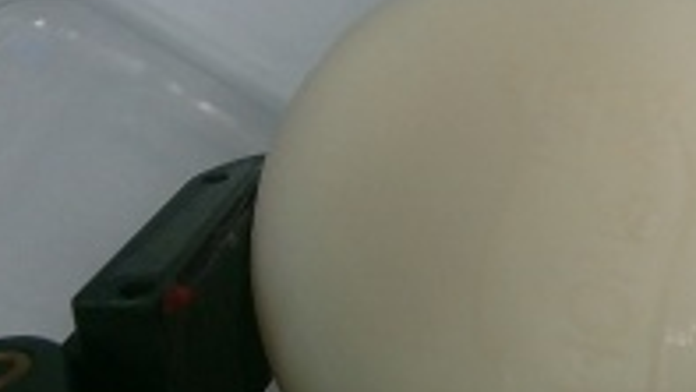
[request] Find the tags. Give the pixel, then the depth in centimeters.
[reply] I don't see any tags in this image.
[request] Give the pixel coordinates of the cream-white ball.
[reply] (567,266)
